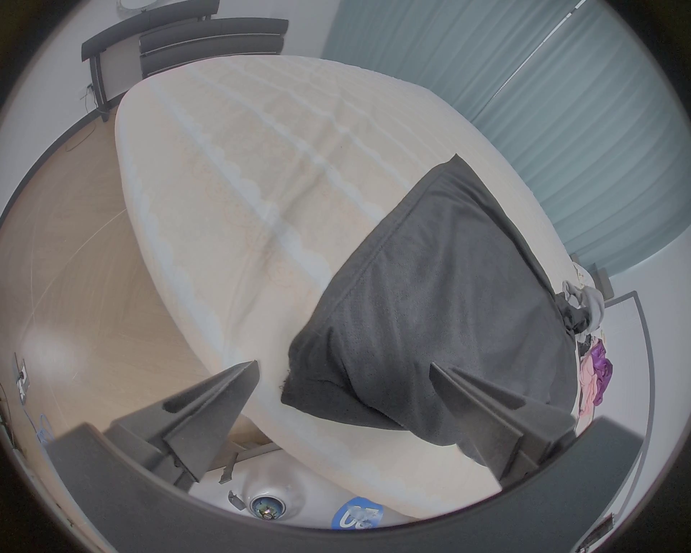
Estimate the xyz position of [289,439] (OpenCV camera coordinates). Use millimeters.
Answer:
(-33, 98, 87)

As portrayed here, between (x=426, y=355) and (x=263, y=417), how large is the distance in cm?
11.2

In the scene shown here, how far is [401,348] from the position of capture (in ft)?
0.370

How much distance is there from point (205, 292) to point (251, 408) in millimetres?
74

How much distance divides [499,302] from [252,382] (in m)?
0.243

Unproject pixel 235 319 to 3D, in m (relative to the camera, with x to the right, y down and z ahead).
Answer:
(-0.062, 0.025, 0.096)

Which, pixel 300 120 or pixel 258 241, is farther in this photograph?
pixel 300 120

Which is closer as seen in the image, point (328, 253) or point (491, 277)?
point (328, 253)

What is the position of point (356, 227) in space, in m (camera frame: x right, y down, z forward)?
(0.009, -0.039, 0.145)

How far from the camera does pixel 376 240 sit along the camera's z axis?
13.8 centimetres

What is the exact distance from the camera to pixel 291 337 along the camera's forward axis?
0.329 ft

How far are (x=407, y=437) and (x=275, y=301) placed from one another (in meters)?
0.127

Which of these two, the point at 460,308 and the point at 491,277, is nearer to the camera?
the point at 460,308

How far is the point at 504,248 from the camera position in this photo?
8.81 inches

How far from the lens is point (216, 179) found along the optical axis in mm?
118

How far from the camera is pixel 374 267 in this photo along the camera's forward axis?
0.127 metres

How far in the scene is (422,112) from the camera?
374 millimetres

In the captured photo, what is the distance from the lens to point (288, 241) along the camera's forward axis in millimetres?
121

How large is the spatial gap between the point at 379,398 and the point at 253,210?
15.0 centimetres

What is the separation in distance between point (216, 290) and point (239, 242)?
0.034 metres

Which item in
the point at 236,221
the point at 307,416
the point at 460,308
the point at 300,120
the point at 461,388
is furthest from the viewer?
the point at 300,120

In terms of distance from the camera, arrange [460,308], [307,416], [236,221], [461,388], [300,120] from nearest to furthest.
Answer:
[461,388], [307,416], [236,221], [460,308], [300,120]

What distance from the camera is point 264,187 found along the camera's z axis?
0.425 ft
